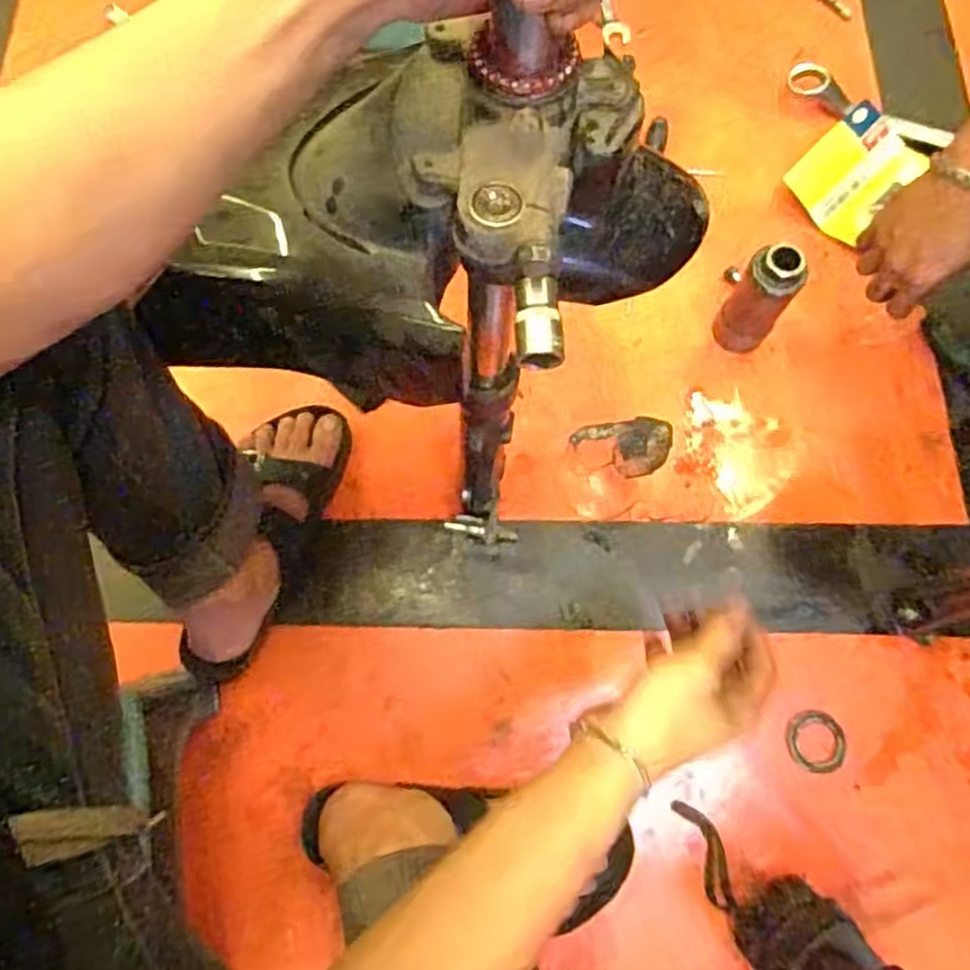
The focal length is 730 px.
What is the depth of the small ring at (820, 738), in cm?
65.0
